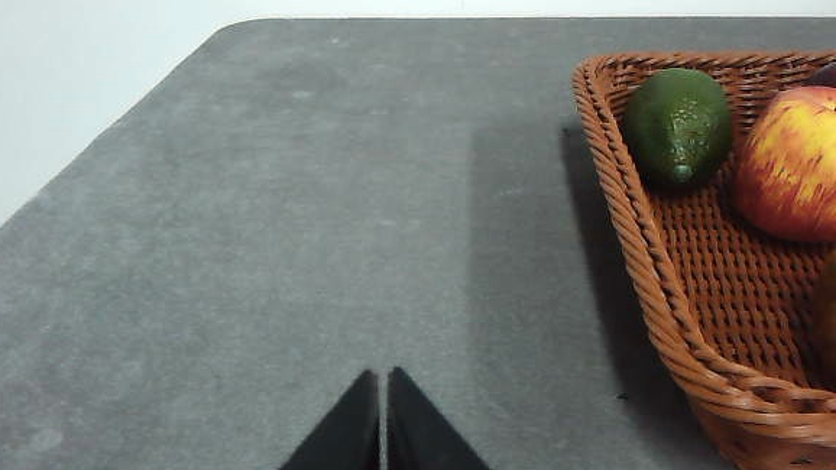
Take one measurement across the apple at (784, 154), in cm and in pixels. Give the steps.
Physical size ≈ 6.9 cm
Opposite edges: (784, 91), (784, 237)
Size in pixels = 237 - 91 = 146 px
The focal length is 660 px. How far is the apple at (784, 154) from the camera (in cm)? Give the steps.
Depth = focal length * physical size / size in pixels = 660 * 6.9 / 146 = 31.2 cm
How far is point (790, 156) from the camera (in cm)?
29.6
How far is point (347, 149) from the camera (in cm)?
45.3
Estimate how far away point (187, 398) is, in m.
0.271
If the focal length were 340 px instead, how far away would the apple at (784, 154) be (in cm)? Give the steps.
Depth = focal length * physical size / size in pixels = 340 * 6.9 / 146 = 16.1 cm
